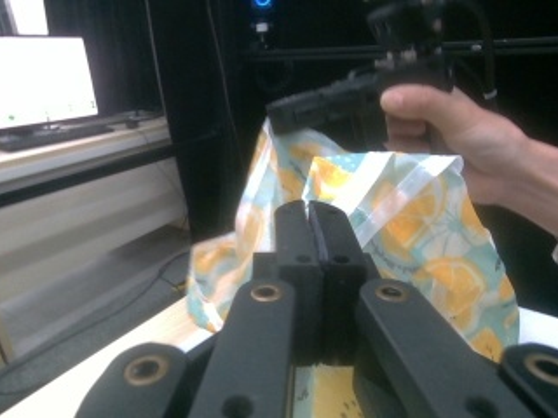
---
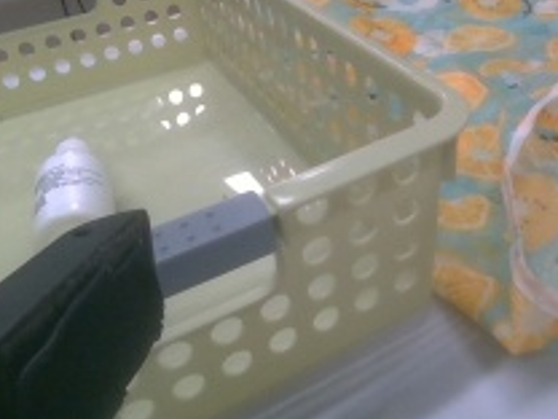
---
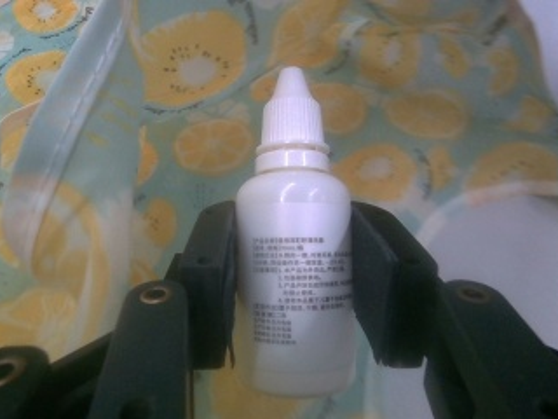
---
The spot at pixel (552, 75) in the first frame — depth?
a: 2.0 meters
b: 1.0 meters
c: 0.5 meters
b: 1.0 meters
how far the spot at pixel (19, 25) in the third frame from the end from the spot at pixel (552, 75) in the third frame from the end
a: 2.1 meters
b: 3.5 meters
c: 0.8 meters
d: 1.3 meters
a: 2.1 meters
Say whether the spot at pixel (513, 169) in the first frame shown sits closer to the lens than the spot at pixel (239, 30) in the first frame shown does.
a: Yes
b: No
a: Yes
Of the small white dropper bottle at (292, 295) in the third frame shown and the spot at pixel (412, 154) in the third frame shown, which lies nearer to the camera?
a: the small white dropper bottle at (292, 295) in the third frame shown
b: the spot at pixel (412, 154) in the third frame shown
a: the small white dropper bottle at (292, 295) in the third frame shown
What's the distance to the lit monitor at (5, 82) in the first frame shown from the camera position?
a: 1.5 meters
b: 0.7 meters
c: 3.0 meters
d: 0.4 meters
a: 1.5 meters
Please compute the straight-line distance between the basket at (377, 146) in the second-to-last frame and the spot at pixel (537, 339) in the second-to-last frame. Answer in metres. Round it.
0.1 meters
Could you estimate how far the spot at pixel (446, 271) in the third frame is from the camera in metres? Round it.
0.2 meters
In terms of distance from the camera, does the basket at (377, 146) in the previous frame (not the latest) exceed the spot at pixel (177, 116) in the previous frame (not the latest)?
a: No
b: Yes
a: No
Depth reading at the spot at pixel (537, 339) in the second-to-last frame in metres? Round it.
0.2 meters
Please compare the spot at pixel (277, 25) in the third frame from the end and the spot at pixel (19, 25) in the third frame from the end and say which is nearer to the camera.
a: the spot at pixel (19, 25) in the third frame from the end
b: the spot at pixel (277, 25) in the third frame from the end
b: the spot at pixel (277, 25) in the third frame from the end
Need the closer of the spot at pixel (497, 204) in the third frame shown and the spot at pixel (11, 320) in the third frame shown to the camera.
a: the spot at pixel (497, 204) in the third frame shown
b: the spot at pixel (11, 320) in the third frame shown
b: the spot at pixel (11, 320) in the third frame shown
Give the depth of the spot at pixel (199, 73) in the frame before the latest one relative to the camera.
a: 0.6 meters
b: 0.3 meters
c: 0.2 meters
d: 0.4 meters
d: 0.4 meters
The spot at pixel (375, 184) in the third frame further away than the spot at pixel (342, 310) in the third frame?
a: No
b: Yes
b: Yes
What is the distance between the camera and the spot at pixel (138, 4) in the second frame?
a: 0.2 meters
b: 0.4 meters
b: 0.4 meters
